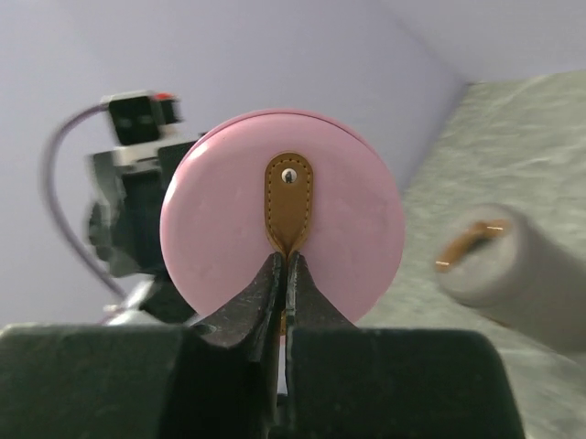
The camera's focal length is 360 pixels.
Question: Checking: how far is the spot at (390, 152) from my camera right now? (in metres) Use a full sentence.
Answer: The spot at (390, 152) lies at roughly 0.828 m from the camera.

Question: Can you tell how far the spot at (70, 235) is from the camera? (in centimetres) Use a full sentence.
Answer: The spot at (70, 235) lies at roughly 72.8 cm from the camera.

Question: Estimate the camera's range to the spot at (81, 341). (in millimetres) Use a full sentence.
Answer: Relative to the camera, the spot at (81, 341) sits at a depth of 33 mm.

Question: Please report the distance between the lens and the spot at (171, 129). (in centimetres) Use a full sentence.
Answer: Along the camera's viewing axis, the spot at (171, 129) is 32.7 cm out.

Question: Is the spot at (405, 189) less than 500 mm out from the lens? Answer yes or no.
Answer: no

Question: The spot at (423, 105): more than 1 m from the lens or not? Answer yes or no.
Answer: no

